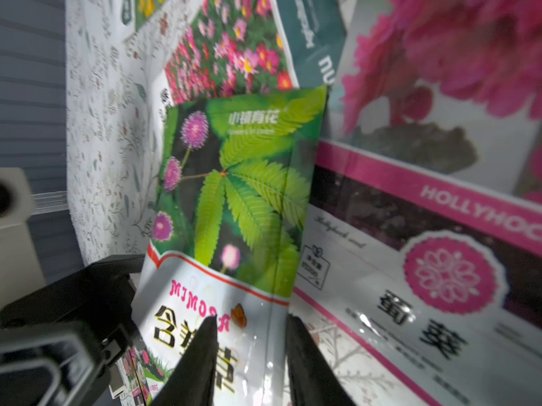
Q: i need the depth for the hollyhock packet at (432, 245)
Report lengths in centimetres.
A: Maybe 8.2 cm.
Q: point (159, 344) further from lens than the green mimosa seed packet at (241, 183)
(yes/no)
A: Yes
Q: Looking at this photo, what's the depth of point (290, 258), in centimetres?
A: Around 9.4 cm.
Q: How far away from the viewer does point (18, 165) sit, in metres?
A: The camera is 0.559 m from point (18, 165).
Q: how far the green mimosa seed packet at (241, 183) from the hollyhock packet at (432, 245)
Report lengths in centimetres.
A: 7.4 cm or so.
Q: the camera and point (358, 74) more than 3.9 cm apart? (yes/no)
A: Yes
